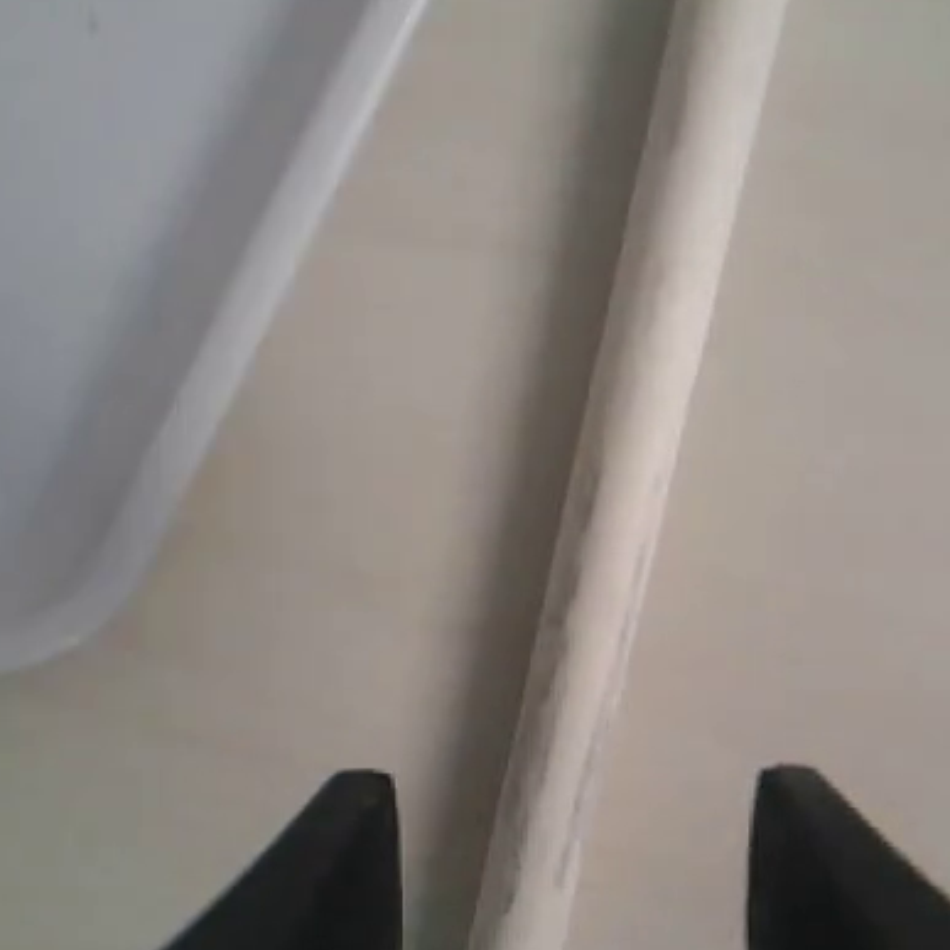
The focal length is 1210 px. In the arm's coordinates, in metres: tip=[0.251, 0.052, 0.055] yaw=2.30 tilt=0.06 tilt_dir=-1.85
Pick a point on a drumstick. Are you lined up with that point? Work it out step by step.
Drumstick: at (725, 30)
Where the gripper would land: (585, 636)
Offset right in the picture ≈ 0.017 m
Offset up in the picture ≈ 0.082 m
Picture right, in the arm's axes = (cos(yaw), sin(yaw)) = (cos(2.30), sin(2.30)) = (-0.666, 0.746)
Picture up, in the arm's axes = (-sin(yaw), cos(yaw)) = (-0.746, -0.666)
Move = offset right × picture right + offset up × picture up = 0.017 × (-0.666, 0.746) + 0.082 × (-0.746, -0.666) = (-0.072, -0.042) m
Goal = tip + move = (0.251, 0.052) + (-0.072, -0.042) = (0.179, 0.010) m
Distance to move = √((-0.072)² + (-0.042)²) = 0.083 m
Lined up (within 0.02 m)? 0.083 ≥ 0.02, so no
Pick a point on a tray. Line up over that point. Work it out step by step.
Tray: at (60, 190)
Where the gripper would land: (585, 636)
Offset right in the picture ≈ -0.074 m
Offset up in the picture ≈ 0.060 m
Picture right, in the arm's axes = (cos(yaw), sin(yaw)) = (cos(2.30), sin(2.30)) = (-0.666, 0.746)
Picture up, in the arm's axes = (-sin(yaw), cos(yaw)) = (-0.746, -0.666)
Move = offset right × picture right + offset up × picture up = -0.074 × (-0.666, 0.746) + 0.060 × (-0.746, -0.666) = (0.005, -0.095) m
Goal = tip + move = (0.251, 0.052) + (0.005, -0.095) = (0.256, -0.043) m
Distance to move = √(0.005² + (-0.095)²) = 0.095 m
Lined up to begin with (within 0.02 m)? 0.095 ≥ 0.02, so no
